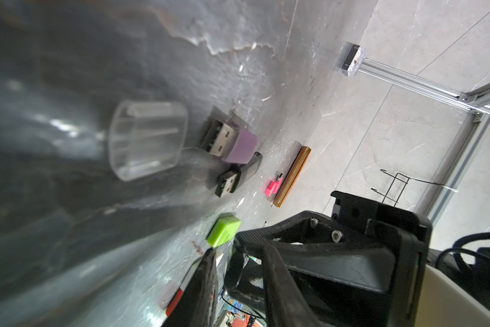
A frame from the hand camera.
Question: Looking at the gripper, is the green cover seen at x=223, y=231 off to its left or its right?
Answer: left

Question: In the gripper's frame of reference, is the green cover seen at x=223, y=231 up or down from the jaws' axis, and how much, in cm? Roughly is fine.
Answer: 3 down

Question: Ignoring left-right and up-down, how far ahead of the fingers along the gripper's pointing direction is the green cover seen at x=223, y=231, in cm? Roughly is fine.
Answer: 4

